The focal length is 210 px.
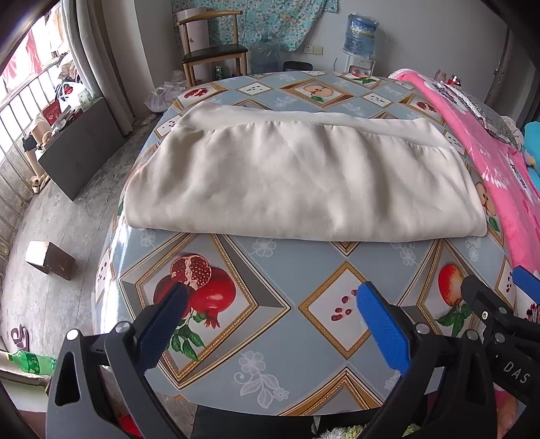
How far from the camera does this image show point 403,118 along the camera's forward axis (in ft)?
1.10

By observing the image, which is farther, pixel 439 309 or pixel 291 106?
pixel 291 106

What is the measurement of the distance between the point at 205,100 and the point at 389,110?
0.41m

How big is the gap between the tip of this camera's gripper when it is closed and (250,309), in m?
0.06

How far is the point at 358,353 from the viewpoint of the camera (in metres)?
0.15

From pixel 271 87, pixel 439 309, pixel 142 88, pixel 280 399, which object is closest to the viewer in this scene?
pixel 280 399

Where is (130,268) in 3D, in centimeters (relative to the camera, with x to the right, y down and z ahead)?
(-15.7, 4.6, 19.2)

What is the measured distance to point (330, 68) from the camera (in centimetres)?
143.7

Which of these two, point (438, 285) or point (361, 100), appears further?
point (361, 100)

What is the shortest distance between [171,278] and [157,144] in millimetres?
254

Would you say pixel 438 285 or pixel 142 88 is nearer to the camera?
pixel 438 285

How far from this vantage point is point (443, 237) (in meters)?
0.19

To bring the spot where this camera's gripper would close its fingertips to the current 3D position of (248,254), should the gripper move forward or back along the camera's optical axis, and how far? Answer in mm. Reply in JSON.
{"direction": "forward", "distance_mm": 71}

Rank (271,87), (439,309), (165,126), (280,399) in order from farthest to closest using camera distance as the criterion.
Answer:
(271,87)
(165,126)
(439,309)
(280,399)

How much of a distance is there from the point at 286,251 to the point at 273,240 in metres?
0.02

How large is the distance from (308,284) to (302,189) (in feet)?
0.31

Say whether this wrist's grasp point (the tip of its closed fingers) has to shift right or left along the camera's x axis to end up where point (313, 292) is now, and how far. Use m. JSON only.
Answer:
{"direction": "right", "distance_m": 0.040}

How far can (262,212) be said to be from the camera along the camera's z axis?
0.636ft

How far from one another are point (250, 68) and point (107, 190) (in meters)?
1.45

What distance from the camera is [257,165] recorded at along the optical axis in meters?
0.23

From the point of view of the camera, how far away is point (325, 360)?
148mm

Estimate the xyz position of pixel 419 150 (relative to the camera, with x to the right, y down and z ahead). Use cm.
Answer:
(22.8, -11.7, 24.1)

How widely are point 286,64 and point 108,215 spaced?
1.63 meters

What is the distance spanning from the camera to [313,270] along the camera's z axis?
19.1 centimetres

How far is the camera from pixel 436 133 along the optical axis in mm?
263

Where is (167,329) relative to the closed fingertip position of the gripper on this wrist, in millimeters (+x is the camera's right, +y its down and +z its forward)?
(-49, 14, -48)

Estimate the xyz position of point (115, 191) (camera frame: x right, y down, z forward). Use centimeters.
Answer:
(-83.5, -19.6, 88.4)
